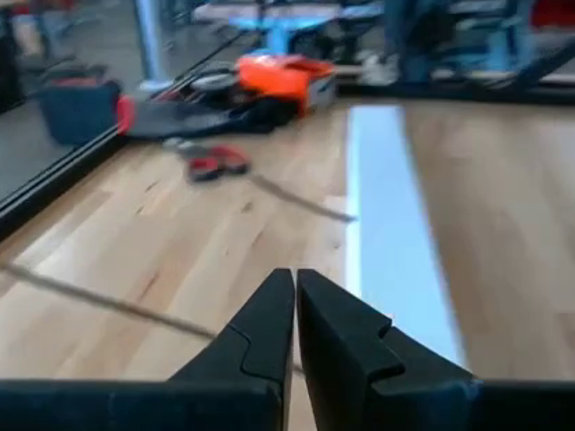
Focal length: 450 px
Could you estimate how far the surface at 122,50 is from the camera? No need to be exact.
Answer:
I'd say 385 cm.
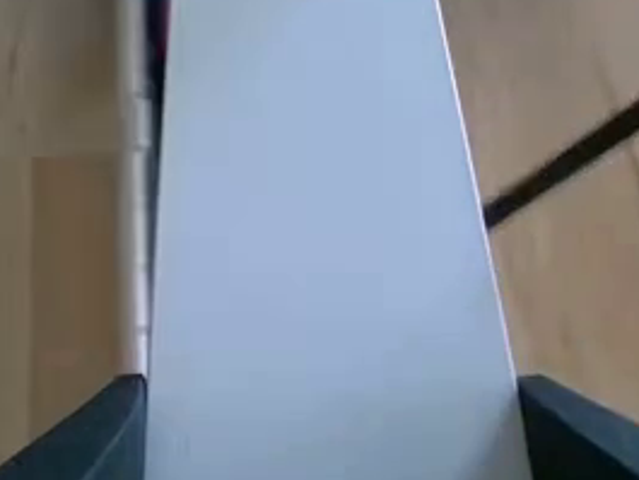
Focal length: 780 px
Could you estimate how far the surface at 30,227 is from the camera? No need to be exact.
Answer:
I'd say 21 cm.
